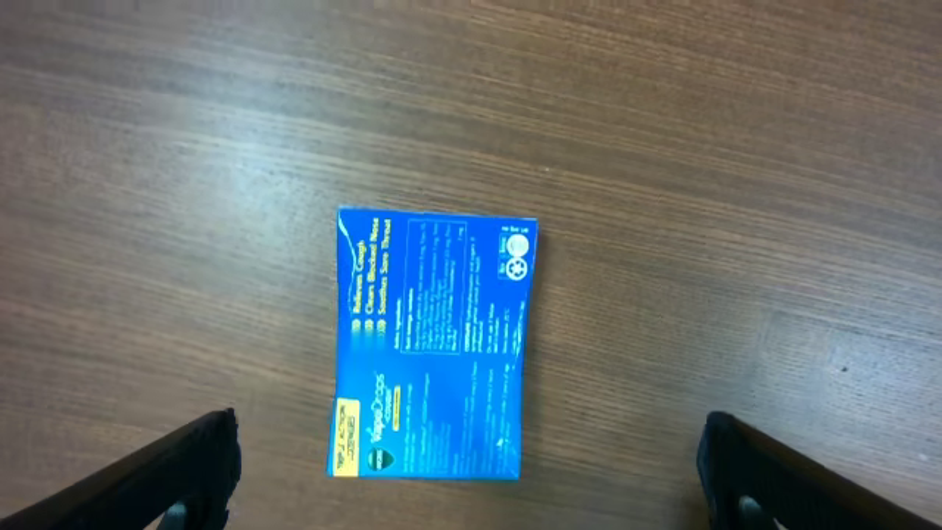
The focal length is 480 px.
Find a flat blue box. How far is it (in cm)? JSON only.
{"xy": [434, 346], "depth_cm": 19.2}
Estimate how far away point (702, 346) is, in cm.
23.1
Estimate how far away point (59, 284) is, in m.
0.22
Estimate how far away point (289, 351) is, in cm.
22.3
